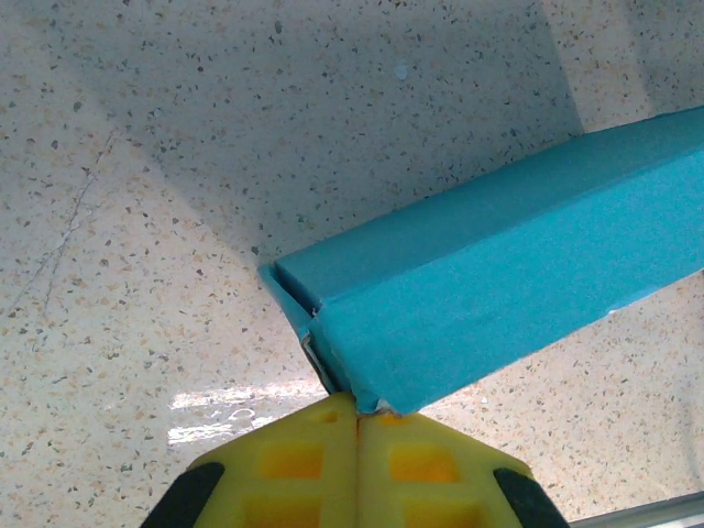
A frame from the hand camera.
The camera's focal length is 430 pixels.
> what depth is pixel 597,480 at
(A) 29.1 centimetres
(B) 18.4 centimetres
(A)
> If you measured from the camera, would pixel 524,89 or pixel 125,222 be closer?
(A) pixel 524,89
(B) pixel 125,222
(B)
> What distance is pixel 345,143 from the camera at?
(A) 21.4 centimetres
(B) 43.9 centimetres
(A)
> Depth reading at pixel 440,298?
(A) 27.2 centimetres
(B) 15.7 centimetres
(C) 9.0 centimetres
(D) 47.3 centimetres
(C)
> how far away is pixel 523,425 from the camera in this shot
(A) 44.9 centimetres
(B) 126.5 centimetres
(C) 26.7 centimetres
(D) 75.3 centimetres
(C)
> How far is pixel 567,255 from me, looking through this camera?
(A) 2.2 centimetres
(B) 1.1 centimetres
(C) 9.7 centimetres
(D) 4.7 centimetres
(C)
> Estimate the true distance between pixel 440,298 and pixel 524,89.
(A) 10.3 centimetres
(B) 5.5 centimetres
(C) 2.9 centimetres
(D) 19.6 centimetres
(D)
